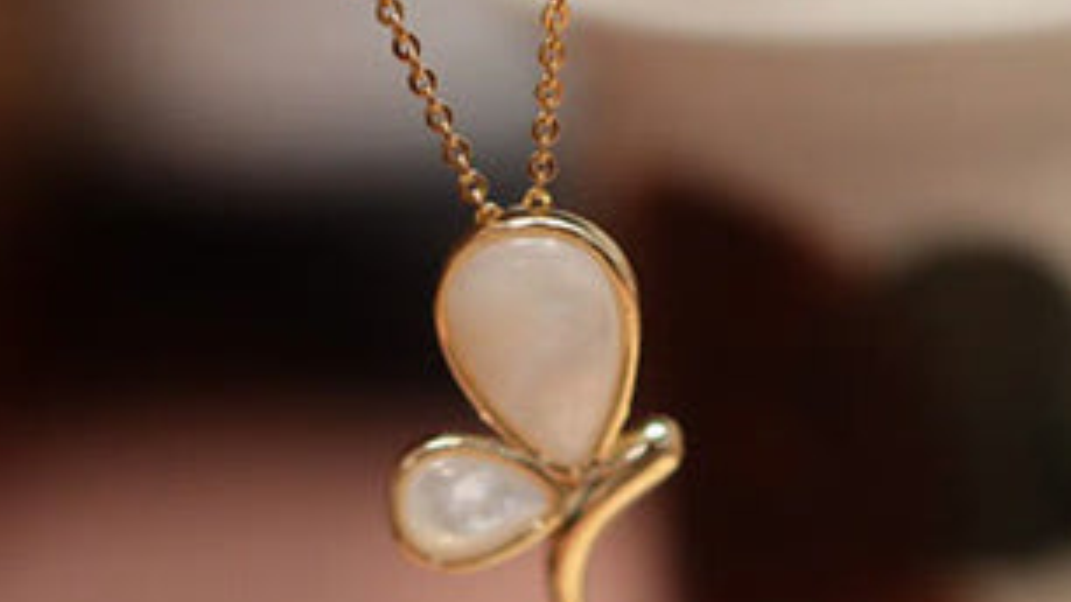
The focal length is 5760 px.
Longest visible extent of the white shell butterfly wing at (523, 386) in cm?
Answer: 1.6 cm.
